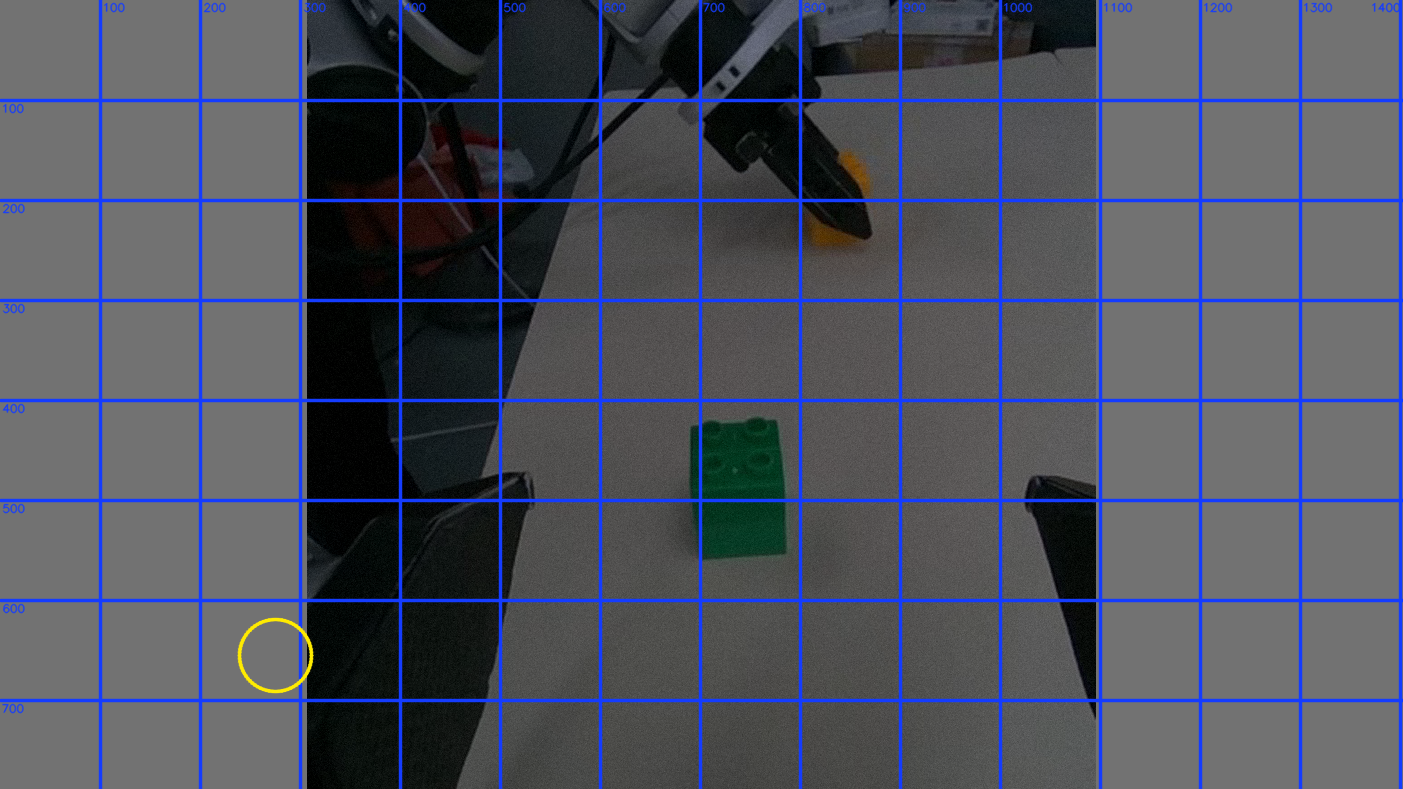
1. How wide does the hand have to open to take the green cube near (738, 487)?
around 2.8 centimeters
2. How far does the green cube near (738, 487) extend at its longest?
around 4.5 centimeters
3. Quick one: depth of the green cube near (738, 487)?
around 22.0 centimeters
